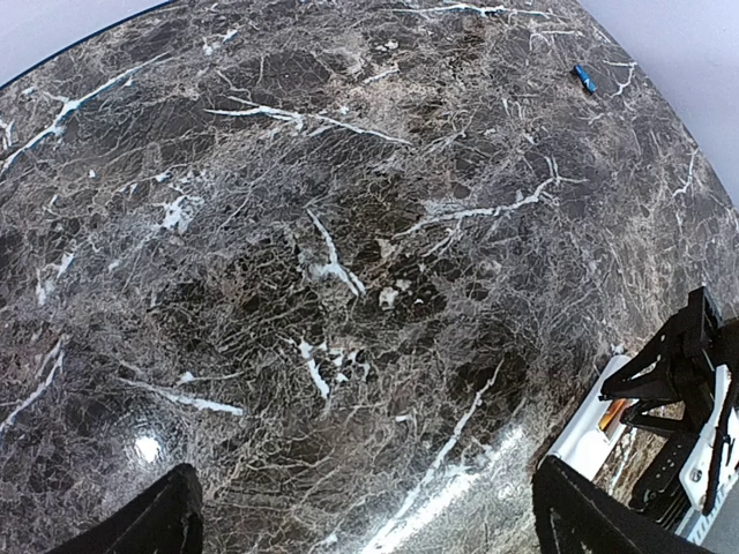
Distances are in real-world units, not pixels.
Q: distance between the spot at pixel column 410, row 142 and the spot at pixel column 351, row 106? No need to be exact. Don't use digits.
Answer: fifty-eight millimetres
How far from the camera would you say the spot at pixel column 550, row 54 is? No need to be exact. Don't use digits.
Answer: four hundred nine millimetres
The spot at pixel column 106, row 221 vs the spot at pixel column 663, row 522: is the first one nearer the camera?
Answer: no
Of the spot at pixel column 198, row 311 and the spot at pixel column 389, row 253, which lies nearer to the camera?
Answer: the spot at pixel column 198, row 311
is the spot at pixel column 410, row 142 further away than 100 millimetres from cam
Answer: yes
How far from the spot at pixel column 663, row 522 is the spot at pixel column 550, row 54? No need to be exact. Don't use digits.
Answer: five hundred one millimetres
Could you work out the distance between the spot at pixel column 106, row 221 and the spot at pixel column 389, row 253? No need to be exact. Don't use digits.
Answer: two hundred eight millimetres
